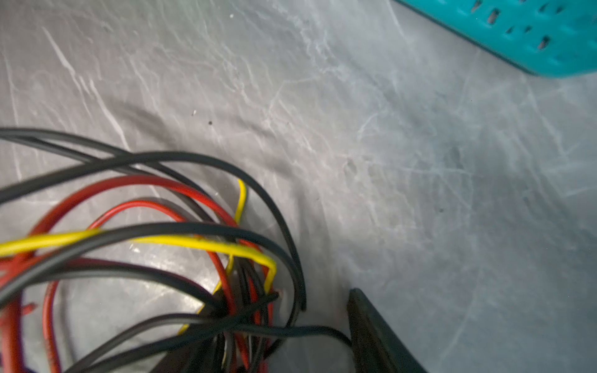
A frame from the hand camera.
Relative to the end effector, the teal basket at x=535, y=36 falls on the right.
For the arm to point straight at the teal basket, its up/down shift in the gripper's own frame is 9.9 cm up.
